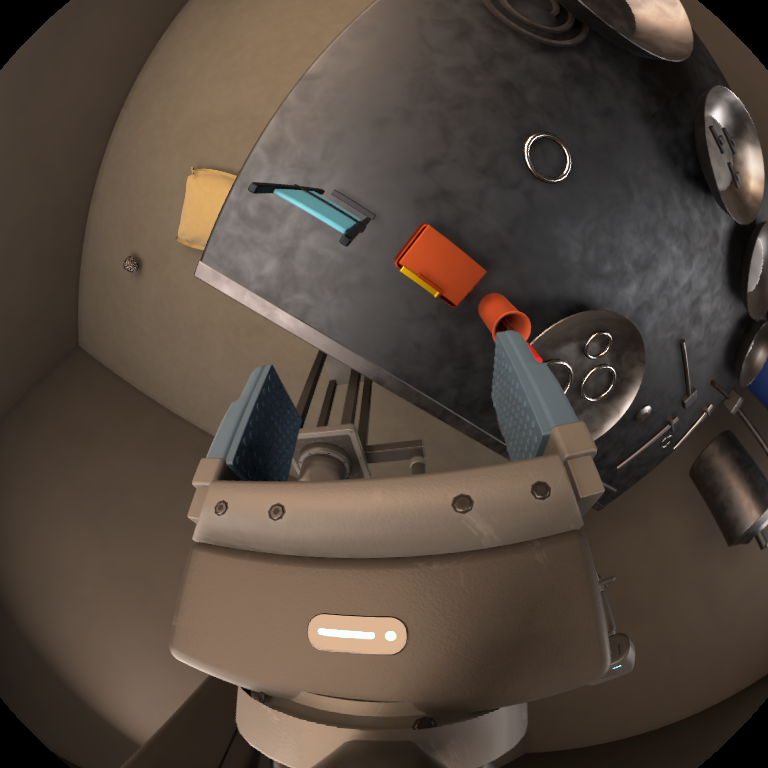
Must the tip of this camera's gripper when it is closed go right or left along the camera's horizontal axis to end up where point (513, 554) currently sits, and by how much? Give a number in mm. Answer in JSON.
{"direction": "right", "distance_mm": 24}

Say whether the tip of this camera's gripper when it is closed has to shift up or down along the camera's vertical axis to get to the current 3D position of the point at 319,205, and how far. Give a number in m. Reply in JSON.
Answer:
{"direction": "up", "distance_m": 0.169}

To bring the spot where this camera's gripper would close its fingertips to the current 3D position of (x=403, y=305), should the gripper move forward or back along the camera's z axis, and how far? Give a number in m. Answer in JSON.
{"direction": "forward", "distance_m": 0.482}

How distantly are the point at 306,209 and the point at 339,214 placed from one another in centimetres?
6.6

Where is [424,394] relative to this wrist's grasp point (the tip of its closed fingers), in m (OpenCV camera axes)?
(0.100, 0.028, 0.614)

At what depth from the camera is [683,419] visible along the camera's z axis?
811 millimetres

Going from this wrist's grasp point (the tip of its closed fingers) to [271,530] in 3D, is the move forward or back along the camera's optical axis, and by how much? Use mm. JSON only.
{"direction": "back", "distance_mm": 71}

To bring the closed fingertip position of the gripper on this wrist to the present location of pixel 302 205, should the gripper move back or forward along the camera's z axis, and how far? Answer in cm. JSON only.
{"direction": "forward", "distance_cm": 7.8}

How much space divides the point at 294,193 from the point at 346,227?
64 mm

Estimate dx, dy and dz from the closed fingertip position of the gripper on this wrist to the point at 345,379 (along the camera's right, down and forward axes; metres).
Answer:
(-0.145, -0.015, 0.979)

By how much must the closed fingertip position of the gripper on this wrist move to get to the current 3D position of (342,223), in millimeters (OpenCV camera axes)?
(-38, -140, 104)

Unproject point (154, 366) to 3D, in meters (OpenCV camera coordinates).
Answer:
(-1.574, -0.120, 1.628)

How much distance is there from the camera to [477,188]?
0.466 metres

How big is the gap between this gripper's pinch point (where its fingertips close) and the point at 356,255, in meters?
0.494

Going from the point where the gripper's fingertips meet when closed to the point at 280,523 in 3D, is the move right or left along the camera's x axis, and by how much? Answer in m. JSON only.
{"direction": "left", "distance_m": 0.025}

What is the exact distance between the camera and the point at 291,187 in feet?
0.786

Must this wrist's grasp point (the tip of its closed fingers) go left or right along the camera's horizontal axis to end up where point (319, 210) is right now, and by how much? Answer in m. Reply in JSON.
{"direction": "left", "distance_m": 0.057}

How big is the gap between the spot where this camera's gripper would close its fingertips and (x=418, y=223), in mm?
493

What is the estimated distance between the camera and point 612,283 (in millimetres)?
548

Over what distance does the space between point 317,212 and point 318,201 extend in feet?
0.223
